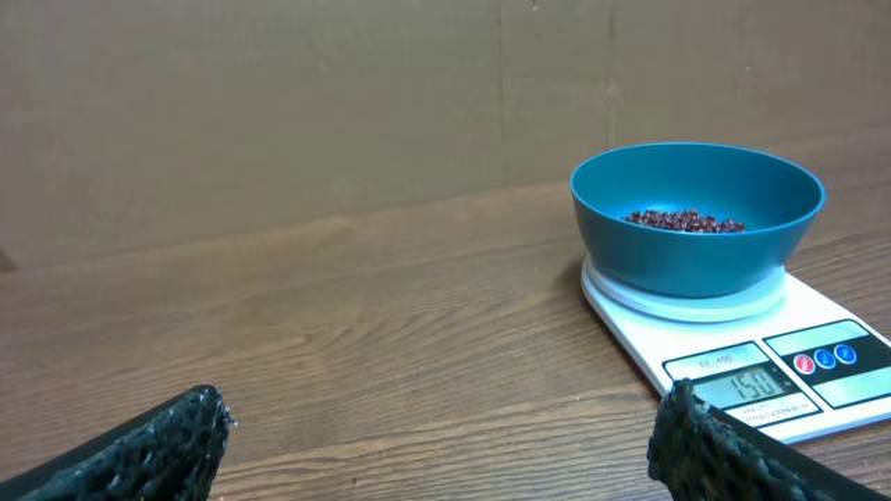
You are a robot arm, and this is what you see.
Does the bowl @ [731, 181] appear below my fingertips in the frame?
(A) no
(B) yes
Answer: (A) no
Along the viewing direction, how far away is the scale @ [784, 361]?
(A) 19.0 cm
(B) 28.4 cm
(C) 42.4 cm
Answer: (B) 28.4 cm
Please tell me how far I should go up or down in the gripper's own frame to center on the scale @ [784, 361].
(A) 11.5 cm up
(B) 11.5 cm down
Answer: (B) 11.5 cm down
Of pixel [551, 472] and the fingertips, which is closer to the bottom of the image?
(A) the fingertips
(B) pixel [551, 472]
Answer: (B) pixel [551, 472]
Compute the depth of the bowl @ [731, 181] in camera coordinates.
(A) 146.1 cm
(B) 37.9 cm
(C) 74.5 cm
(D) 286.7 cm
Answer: (B) 37.9 cm
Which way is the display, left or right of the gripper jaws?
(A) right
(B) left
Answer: (A) right
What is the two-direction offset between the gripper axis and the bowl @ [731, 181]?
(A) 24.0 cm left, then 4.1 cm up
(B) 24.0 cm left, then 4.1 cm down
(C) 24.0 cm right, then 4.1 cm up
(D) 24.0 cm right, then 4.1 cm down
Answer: (D) 24.0 cm right, then 4.1 cm down
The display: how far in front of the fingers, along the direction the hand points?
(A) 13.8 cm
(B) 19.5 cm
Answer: (A) 13.8 cm
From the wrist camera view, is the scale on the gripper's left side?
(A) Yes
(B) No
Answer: (B) No
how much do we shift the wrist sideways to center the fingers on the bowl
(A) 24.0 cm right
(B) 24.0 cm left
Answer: (A) 24.0 cm right
